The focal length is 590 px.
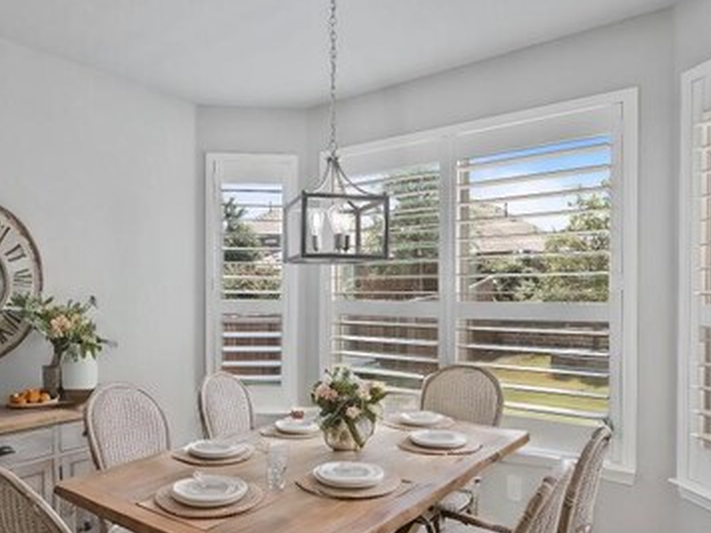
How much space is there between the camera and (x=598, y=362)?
3.21m

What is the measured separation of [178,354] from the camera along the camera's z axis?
158 inches

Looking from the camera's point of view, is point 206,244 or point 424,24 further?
point 206,244

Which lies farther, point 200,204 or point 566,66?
point 200,204

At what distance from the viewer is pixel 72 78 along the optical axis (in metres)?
3.48

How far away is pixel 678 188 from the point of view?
2.98 metres

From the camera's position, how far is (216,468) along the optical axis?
2.23 metres

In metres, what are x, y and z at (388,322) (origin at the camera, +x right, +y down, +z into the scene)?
(0.21, 0.38, 3.99)

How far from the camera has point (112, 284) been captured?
3.63m

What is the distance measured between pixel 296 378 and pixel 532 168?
208cm

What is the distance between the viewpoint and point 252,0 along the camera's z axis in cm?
283

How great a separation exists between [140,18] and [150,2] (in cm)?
19

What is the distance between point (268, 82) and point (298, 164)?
66cm

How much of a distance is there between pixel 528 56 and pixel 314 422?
2348 millimetres

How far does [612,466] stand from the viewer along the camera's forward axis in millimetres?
3087

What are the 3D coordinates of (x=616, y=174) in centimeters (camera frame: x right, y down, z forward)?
(131, -45, 320)

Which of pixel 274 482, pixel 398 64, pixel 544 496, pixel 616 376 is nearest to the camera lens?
pixel 544 496

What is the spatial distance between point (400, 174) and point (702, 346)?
1.99 metres

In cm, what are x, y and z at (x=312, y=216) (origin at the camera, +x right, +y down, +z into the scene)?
(-18, -19, 238)

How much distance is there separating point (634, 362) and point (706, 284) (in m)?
0.53

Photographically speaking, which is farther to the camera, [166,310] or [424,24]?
[166,310]

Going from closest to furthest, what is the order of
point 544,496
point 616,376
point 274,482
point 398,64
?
point 544,496, point 274,482, point 616,376, point 398,64

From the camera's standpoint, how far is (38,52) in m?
3.31
